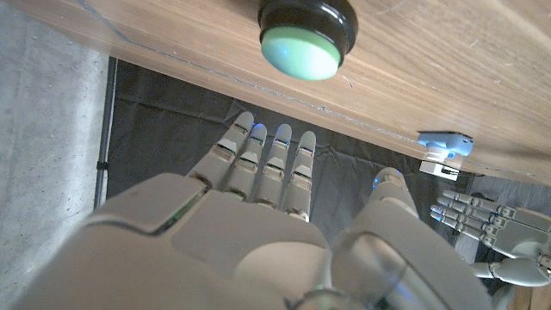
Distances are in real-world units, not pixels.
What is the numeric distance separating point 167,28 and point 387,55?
0.934 ft

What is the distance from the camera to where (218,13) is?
19.2 cm

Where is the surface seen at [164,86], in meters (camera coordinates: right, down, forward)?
(-0.391, -0.238, 0.655)

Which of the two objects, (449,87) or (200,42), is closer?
(449,87)

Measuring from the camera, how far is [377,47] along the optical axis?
0.174 metres

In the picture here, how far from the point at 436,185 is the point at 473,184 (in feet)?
0.719

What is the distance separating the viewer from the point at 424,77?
0.199 meters

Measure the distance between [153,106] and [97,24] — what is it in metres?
0.342

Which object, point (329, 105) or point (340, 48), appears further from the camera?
point (329, 105)

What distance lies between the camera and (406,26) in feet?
0.459

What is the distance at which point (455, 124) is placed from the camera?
0.313m

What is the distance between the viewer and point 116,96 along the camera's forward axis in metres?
0.642

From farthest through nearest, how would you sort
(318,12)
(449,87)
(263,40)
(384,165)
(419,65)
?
(384,165), (449,87), (419,65), (263,40), (318,12)

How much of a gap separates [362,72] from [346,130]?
1.535 ft

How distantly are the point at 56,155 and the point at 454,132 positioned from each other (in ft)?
3.266

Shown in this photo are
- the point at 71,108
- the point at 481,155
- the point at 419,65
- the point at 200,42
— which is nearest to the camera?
the point at 419,65

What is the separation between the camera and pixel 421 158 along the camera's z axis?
80.8cm

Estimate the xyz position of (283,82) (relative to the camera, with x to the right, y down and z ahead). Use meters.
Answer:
(0.009, -0.132, 0.344)

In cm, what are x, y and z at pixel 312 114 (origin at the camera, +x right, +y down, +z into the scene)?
(9.8, -12.6, 54.8)

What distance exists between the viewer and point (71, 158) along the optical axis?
1.980 ft

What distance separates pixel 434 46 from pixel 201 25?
0.238 m

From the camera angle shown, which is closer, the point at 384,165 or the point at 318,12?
the point at 318,12

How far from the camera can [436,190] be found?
2.974 feet
